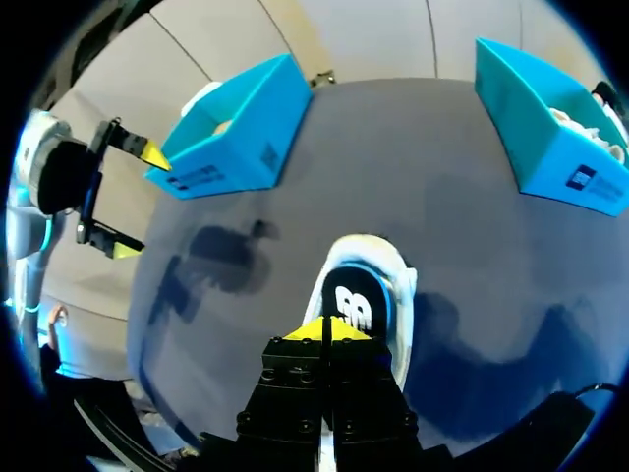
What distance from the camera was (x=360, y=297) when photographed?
0.493 feet

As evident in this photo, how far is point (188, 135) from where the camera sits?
45.8 cm

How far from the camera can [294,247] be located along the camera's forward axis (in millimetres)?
294

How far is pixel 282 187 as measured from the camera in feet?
1.125

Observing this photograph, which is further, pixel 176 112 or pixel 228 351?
pixel 176 112

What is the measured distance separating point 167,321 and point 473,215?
62.0cm

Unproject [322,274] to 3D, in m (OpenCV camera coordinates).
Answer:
(-0.004, 0.026, 0.163)

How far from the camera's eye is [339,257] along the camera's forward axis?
15.0cm

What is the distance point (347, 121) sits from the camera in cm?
35.2

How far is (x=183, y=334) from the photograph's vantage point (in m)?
0.319

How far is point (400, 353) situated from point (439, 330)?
0.098 m

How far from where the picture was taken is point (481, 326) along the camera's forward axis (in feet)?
0.583

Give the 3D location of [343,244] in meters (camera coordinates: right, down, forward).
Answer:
(0.011, 0.002, 0.148)

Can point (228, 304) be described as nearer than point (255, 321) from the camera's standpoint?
No

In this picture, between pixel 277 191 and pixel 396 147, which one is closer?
pixel 396 147

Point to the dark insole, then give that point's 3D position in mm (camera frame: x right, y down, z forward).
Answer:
(356,306), at (22, 49, 153)

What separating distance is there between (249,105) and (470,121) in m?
0.382

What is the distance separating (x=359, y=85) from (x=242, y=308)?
21.08 inches
